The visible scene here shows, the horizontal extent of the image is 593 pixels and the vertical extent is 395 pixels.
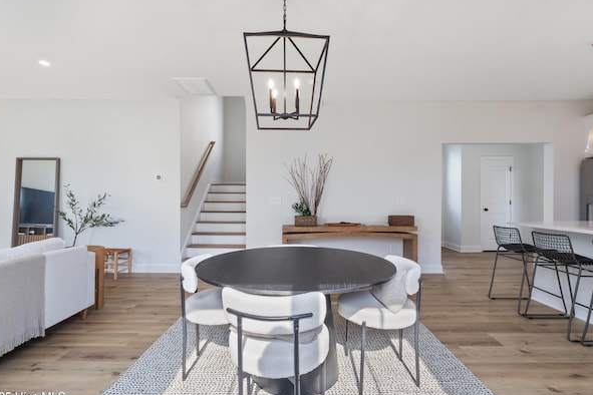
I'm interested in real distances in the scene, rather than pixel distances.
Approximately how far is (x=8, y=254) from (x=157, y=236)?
2478 millimetres

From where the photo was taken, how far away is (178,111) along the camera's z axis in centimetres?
486

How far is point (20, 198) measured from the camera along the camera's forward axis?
15.9 ft

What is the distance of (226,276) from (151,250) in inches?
143

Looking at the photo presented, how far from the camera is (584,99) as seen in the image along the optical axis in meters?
4.81

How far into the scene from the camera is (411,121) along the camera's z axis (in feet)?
16.0

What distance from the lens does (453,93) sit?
4490mm

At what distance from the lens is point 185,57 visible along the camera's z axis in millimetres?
3398

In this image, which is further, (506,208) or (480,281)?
(506,208)

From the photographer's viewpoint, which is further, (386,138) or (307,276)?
(386,138)

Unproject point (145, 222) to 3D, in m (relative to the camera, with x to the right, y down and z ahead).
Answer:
(-2.31, 0.38, 4.85)

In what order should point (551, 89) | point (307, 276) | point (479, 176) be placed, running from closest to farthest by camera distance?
point (307, 276) → point (551, 89) → point (479, 176)

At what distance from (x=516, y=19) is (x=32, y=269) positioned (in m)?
4.29

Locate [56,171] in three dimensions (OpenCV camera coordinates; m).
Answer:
(-3.66, -0.39, 4.84)

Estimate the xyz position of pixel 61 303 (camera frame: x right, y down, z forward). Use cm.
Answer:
(-197, 89, 265)

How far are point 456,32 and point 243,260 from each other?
2.69 metres

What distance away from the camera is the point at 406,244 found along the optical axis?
4746 mm

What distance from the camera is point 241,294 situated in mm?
1430

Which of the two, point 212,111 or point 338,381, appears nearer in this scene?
point 338,381

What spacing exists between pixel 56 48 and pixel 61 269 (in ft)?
7.15

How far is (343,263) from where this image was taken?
207 cm

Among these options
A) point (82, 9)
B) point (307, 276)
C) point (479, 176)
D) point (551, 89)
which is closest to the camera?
point (307, 276)

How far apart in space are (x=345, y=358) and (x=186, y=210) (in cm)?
370
